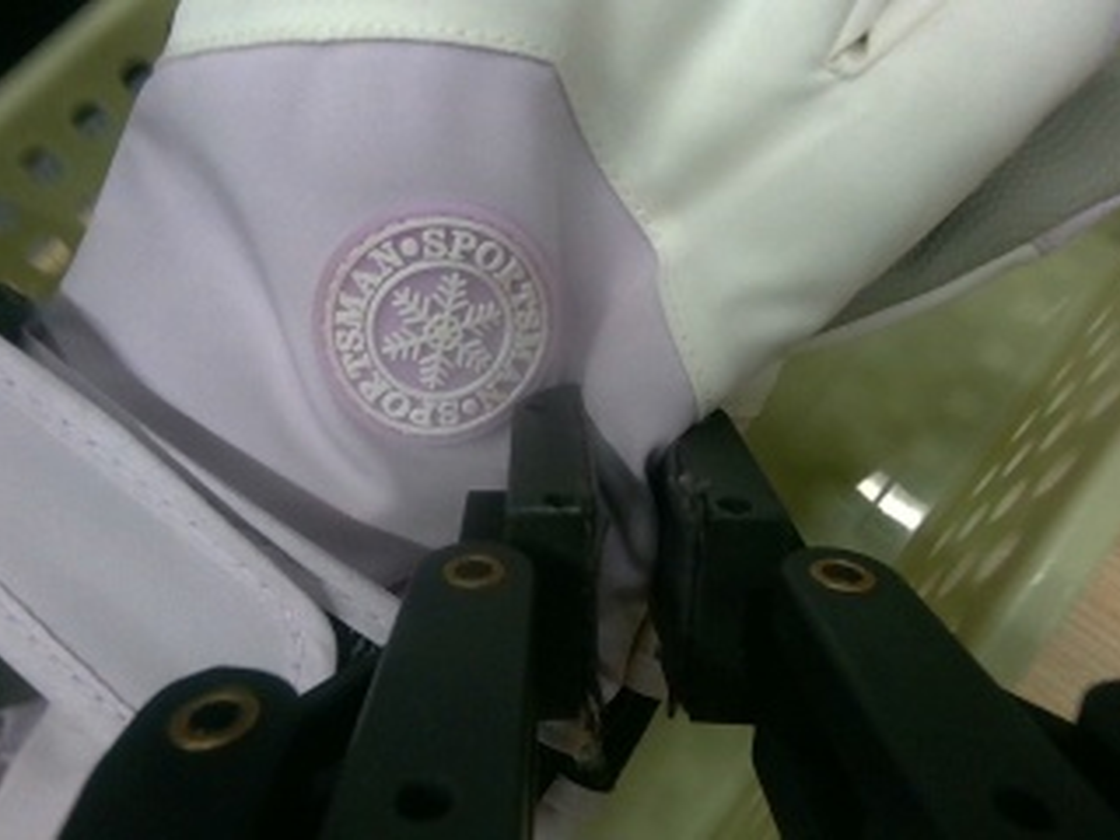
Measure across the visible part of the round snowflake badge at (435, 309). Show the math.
True span ~ 2.7 cm
Edge pixels: (435, 218), (435, 435)
Apparent span = 435 - 218 = 217 px
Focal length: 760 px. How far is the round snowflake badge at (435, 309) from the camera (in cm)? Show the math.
Depth = focal length * true span / apparent span = 760 * 2.7 / 217 = 9.5 cm
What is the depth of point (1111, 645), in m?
0.15
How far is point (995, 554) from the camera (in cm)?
10.6
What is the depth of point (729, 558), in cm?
7.7
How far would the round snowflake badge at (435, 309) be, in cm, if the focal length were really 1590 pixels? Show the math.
Depth = focal length * true span / apparent span = 1590 * 2.7 / 217 = 19.8 cm
